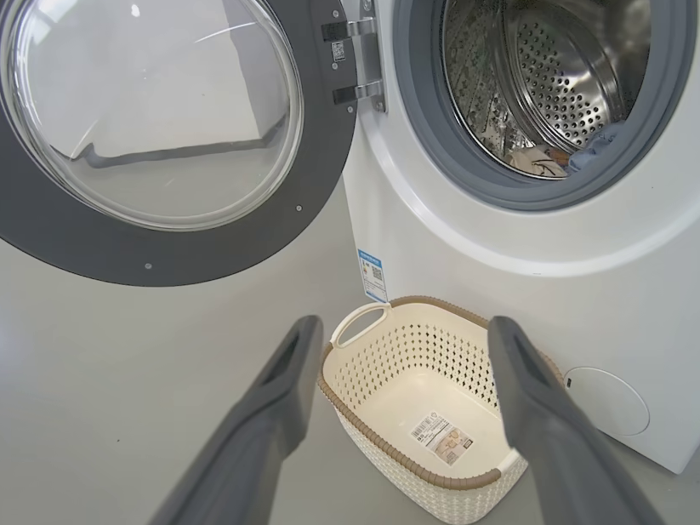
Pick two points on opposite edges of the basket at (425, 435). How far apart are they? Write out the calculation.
Physical size ≈ 28.1 cm
Edges: (388, 304), (450, 523)
Size in pixels = √((450 − 388)² + (523 − 304)²) = 228 px
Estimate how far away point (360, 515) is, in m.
0.48
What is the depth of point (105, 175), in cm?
39.2
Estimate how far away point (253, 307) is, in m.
0.84
